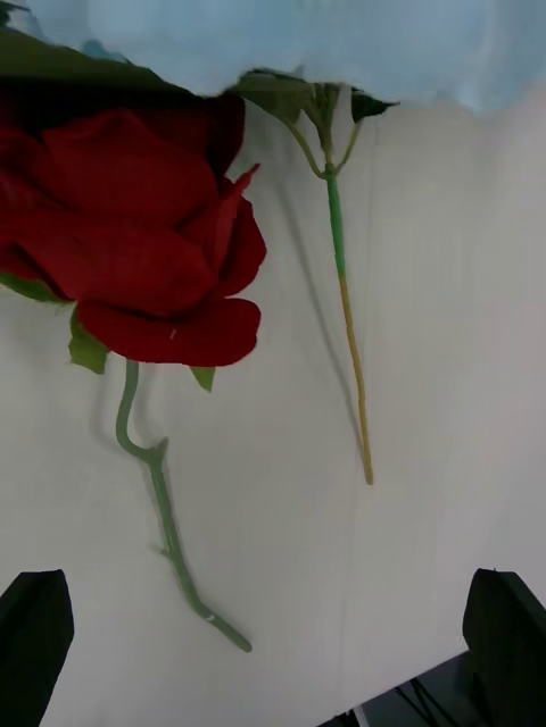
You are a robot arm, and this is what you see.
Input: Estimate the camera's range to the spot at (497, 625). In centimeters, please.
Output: 9.0
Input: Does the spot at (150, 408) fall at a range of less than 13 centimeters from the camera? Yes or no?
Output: No
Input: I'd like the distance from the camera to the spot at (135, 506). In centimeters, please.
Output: 20.7
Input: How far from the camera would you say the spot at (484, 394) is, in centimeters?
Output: 27.1
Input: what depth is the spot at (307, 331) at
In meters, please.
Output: 0.206
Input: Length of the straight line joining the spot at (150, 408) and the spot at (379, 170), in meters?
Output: 0.141
